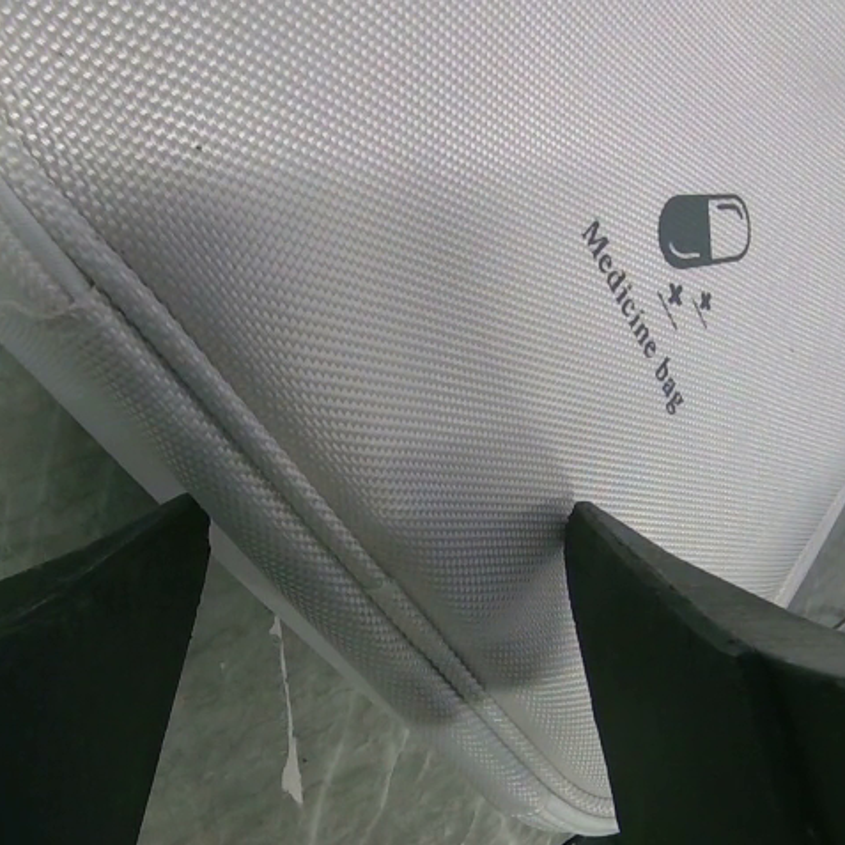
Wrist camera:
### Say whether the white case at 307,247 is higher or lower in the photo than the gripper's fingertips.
higher

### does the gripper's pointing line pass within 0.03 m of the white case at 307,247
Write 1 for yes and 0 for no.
0

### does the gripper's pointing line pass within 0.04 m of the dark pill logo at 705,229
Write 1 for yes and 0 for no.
0

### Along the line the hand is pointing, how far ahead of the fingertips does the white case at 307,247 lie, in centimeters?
1.3 cm

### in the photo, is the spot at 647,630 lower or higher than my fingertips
lower

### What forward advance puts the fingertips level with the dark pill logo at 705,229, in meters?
0.065 m

